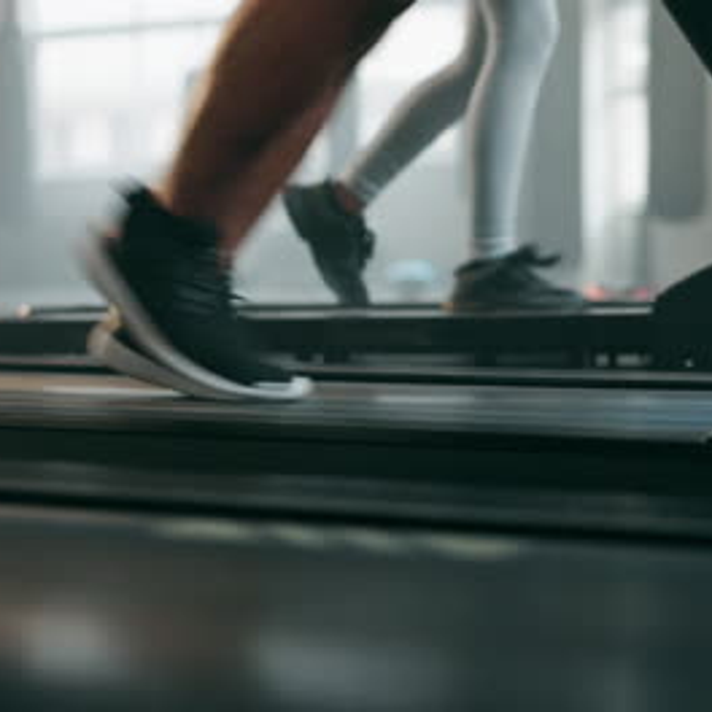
Q1. What's the biggest dimension of the shoe sole @ [163, 349]? In meters, please.
A1. 0.29 metres

Q2. distance the shoe sole @ [163, 349] and the black running shoe @ [176, 308]
In meters, please.
A2. 0.05 metres

